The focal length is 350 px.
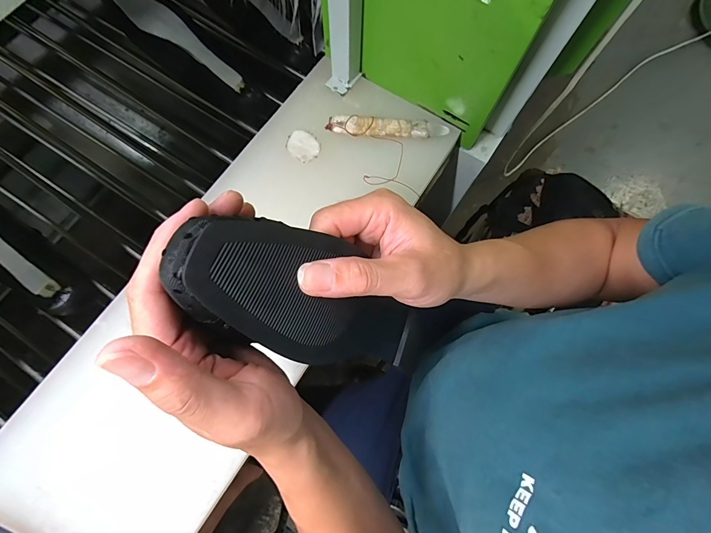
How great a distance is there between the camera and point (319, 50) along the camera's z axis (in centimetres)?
53.2

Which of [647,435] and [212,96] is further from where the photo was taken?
[212,96]

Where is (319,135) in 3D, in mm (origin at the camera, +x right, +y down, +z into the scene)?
(-50, -181, 485)

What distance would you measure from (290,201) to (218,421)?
358 millimetres

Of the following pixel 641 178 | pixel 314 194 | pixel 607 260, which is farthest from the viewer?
pixel 641 178

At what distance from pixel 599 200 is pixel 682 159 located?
1.052 meters

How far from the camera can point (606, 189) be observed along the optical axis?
127.9 centimetres

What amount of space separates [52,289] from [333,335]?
43.4 centimetres

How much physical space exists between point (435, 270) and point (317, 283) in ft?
0.252

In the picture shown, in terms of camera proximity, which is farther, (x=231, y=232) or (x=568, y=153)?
(x=568, y=153)

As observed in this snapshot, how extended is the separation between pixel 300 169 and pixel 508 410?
37.1 cm

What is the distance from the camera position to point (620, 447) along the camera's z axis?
192mm

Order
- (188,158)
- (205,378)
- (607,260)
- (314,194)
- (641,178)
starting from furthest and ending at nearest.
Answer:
(641,178) → (188,158) → (314,194) → (607,260) → (205,378)

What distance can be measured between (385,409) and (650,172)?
1403 millimetres

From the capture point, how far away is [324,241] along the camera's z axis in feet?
0.711

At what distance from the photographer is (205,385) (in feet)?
0.503

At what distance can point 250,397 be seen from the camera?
0.171 meters

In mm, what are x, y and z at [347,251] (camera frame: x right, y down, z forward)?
(-5, -10, 228)

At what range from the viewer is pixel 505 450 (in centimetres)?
25.3

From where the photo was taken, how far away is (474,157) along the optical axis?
0.525 meters

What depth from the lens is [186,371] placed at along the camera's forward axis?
0.484 ft

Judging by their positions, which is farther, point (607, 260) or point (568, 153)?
point (568, 153)

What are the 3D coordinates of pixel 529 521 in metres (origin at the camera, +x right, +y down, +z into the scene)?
(0.105, 0.155, 0.212)
